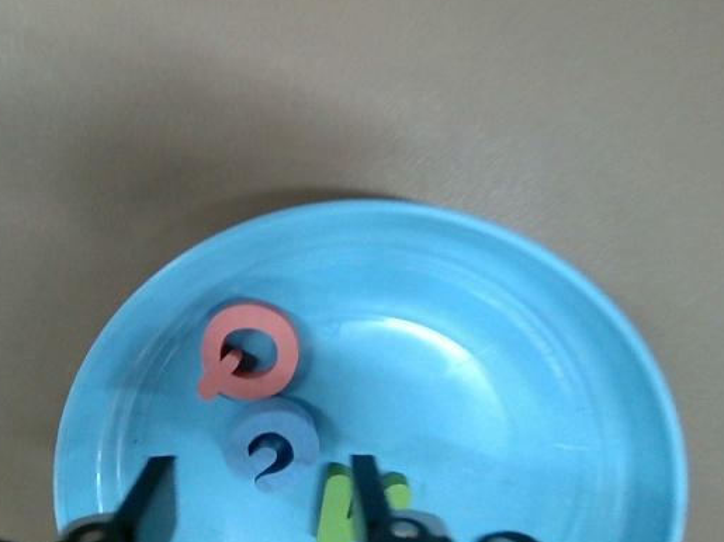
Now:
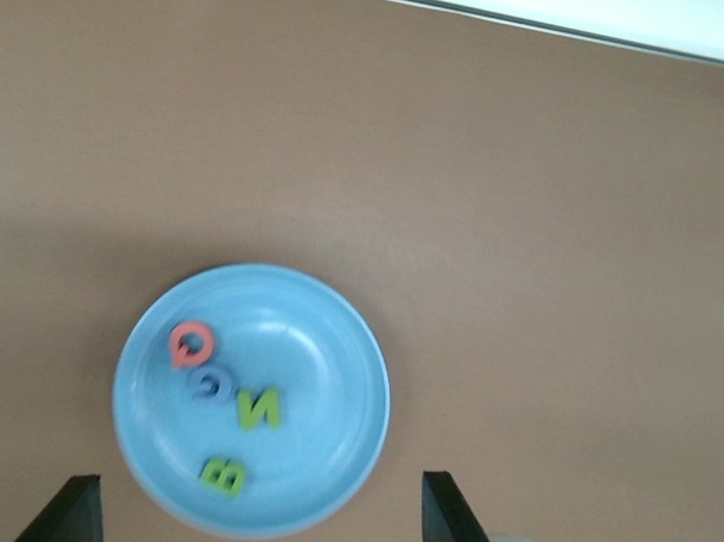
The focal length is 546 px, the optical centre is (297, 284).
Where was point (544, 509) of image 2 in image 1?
out of view
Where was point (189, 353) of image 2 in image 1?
[240, 370]
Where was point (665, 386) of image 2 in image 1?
out of view
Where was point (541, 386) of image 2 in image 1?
out of view
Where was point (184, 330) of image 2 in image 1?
[238, 321]
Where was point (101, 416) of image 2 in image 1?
[30, 452]
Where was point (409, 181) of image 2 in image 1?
out of view
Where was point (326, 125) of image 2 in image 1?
out of view
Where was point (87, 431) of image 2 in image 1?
out of view
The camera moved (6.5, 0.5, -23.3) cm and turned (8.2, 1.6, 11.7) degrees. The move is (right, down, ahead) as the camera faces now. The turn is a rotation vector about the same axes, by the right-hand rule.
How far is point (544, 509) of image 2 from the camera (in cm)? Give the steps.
In image 1: out of view, so can't triangulate
Depth by eye: about 41.9 cm
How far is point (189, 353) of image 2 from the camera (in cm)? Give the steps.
In image 1: (240, 370)
Lens distortion: small
Corrected for the turn = (240, 370) rotated by (-8.2, -1.6, -11.7) degrees = (250, 464)
Shift in y = 464 - 353 = 111 px
Pixels from centre = 464 - 284 = 180 px
Depth = (focal length * move down - pixels from centre * move ahead) / shift = (546 * 0.5 - 180 * (-23.3)) / 111 = (273 - (-4194)) / 111 = 4467 / 111 = 40.2 cm
